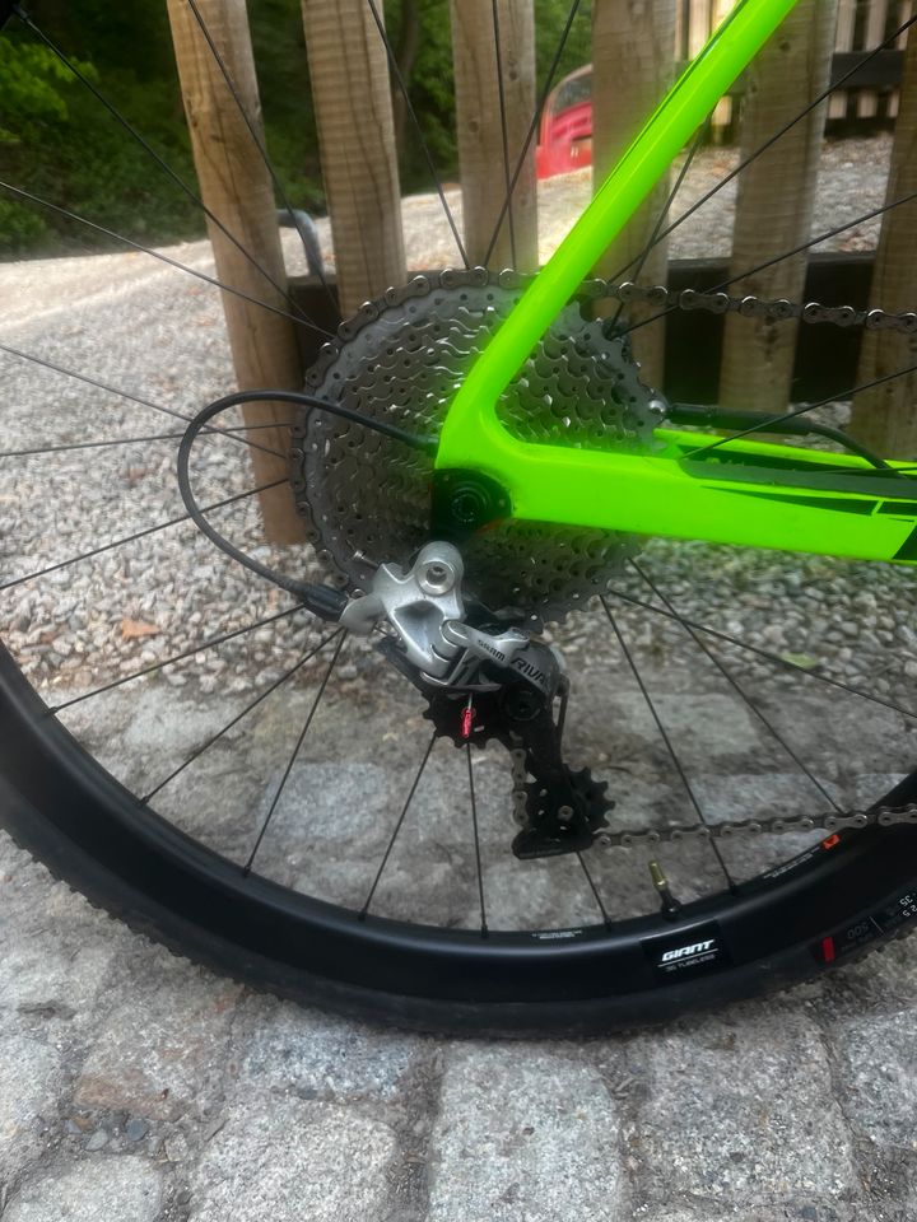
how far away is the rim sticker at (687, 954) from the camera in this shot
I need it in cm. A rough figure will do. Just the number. 80
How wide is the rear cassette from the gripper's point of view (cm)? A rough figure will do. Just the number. 17
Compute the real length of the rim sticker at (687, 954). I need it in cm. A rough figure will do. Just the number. 4
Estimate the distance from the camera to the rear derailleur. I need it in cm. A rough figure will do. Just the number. 74
